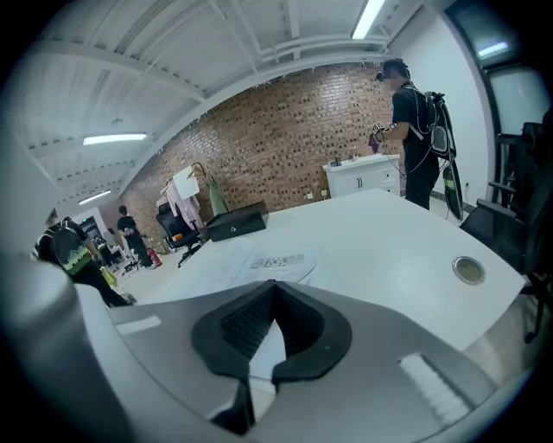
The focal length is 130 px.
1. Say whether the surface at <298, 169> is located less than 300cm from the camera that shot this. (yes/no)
Yes.
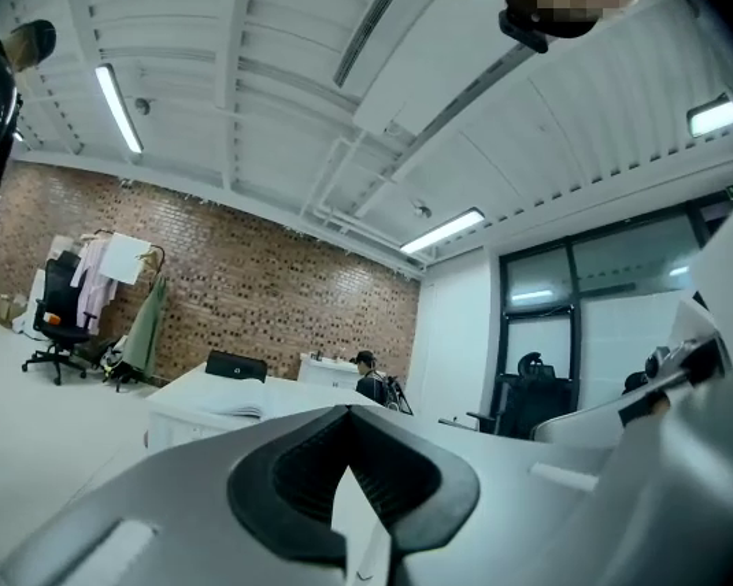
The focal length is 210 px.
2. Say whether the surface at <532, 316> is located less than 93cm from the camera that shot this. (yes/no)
No.
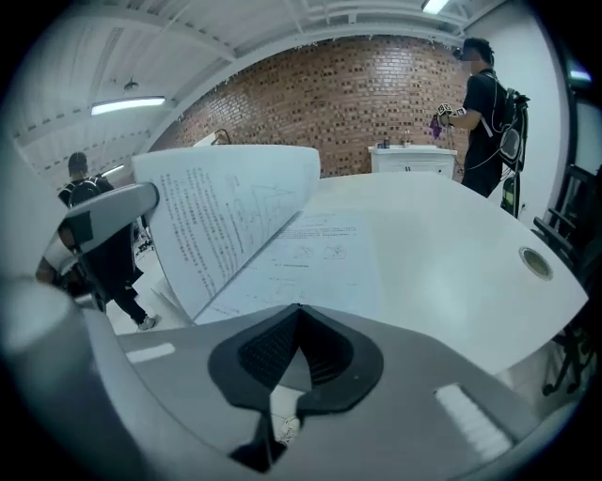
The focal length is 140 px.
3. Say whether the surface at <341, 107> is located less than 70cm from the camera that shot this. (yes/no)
No.
